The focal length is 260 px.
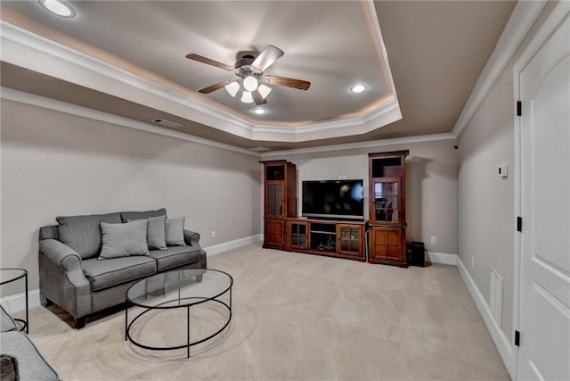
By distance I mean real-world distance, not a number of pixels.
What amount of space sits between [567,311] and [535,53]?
1390mm

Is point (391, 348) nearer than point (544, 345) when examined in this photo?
No

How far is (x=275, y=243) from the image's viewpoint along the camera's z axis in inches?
220

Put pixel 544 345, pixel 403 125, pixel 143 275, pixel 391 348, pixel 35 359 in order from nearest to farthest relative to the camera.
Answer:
1. pixel 35 359
2. pixel 544 345
3. pixel 391 348
4. pixel 143 275
5. pixel 403 125

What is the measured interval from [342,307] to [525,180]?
77.6 inches

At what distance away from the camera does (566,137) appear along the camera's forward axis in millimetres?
1218

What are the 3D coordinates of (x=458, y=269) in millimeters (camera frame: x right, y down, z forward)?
(2677, 1225, 4047)

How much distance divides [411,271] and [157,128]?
4.53 metres

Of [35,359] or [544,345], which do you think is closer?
[35,359]

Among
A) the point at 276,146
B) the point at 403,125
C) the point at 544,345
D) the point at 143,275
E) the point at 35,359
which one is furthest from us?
the point at 276,146

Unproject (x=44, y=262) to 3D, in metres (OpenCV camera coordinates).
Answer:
(-2.49, 0.75, 2.72)

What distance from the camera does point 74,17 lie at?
203cm

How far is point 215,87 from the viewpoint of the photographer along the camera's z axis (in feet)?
8.98

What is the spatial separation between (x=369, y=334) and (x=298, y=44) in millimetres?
2644

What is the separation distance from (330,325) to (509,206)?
68.4 inches

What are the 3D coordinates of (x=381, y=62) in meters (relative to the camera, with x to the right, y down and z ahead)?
(0.99, -1.31, 2.68)

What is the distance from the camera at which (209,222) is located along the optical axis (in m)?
5.02

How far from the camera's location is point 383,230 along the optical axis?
4480 mm

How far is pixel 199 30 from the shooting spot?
219 centimetres

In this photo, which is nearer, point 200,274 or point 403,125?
point 200,274

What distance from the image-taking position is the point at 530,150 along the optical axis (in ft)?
5.20

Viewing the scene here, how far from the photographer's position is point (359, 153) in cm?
533

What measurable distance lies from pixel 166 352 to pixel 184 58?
8.67ft
